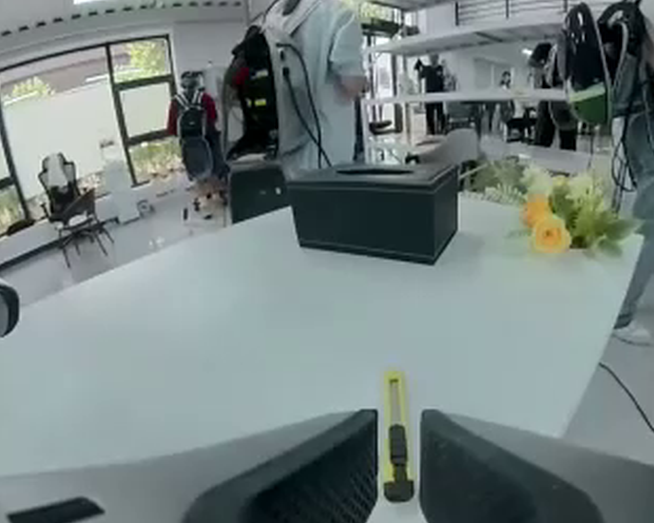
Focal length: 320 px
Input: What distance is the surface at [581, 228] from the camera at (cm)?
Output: 30.1 cm
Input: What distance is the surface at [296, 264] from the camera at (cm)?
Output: 41.4 cm
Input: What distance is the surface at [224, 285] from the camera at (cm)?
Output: 39.7 cm
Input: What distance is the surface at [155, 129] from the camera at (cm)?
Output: 494.0 cm
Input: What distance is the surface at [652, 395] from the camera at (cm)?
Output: 76.2 cm
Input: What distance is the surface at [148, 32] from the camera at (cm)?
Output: 422.8 cm
